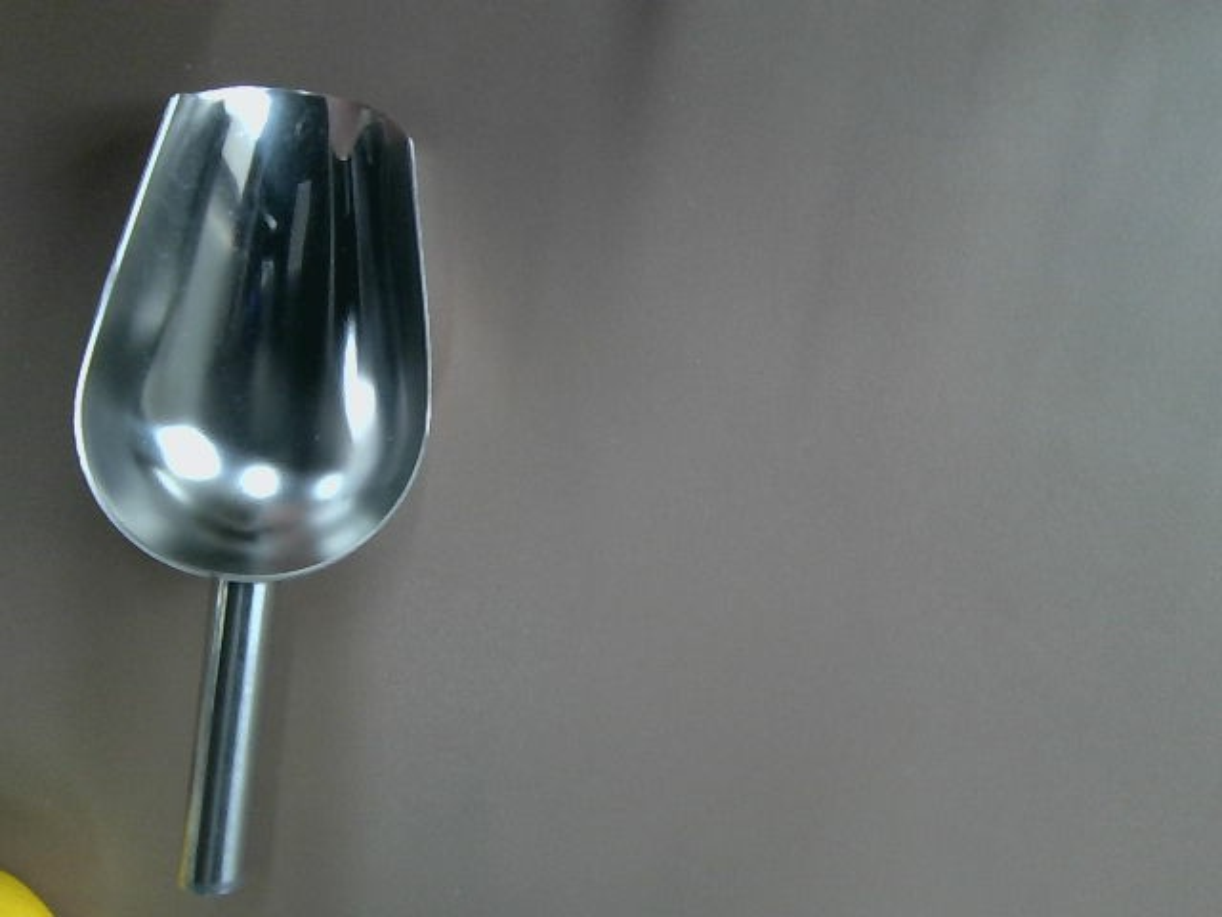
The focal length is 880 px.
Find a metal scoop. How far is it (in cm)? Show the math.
Location: (252, 390)
Endpoints: (76, 441), (380, 526)
Size in pixels = √((380 - 76)² + (526 - 441)²) = 316 px
Physical size ≈ 8.6 cm
Distance = focal length · physical size / size in pixels = 880 · 8.6 / 316 = 23.9 cm
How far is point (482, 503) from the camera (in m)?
0.302
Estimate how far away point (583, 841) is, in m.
0.328
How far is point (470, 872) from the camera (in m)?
0.325
